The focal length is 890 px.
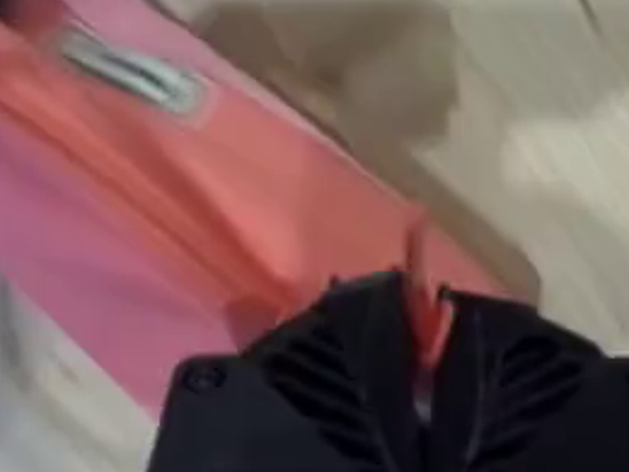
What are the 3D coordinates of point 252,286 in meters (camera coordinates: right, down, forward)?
(-0.015, 0.013, 0.230)

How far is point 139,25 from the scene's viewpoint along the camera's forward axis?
25.5 centimetres

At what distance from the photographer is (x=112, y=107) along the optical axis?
230mm

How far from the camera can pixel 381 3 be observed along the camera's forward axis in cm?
28.1

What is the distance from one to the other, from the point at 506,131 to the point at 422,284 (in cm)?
10.7

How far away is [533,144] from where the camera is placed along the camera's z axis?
11.45 inches

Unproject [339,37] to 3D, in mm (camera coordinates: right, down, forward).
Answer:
(9, -63, 283)

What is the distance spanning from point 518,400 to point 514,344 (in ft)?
0.047

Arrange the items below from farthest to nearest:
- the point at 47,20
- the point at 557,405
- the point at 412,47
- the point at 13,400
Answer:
the point at 13,400, the point at 412,47, the point at 47,20, the point at 557,405

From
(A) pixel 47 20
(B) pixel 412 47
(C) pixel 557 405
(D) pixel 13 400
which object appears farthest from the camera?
(D) pixel 13 400

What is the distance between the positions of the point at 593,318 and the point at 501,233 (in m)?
0.047

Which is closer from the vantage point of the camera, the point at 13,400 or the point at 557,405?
the point at 557,405

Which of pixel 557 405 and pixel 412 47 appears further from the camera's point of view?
pixel 412 47

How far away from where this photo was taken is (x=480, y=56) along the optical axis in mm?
284

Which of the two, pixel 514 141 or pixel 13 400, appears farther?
pixel 13 400

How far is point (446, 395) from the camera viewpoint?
17.0cm

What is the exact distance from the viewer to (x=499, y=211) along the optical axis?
29.6 cm

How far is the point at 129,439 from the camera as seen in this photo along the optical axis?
0.314 metres

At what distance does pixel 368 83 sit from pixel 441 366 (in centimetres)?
13.2

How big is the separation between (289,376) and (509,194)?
15.0cm

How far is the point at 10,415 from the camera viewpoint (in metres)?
0.312

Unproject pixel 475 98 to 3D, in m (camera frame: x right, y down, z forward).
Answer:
(0.053, -0.045, 0.287)

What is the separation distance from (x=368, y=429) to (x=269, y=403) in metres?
0.018
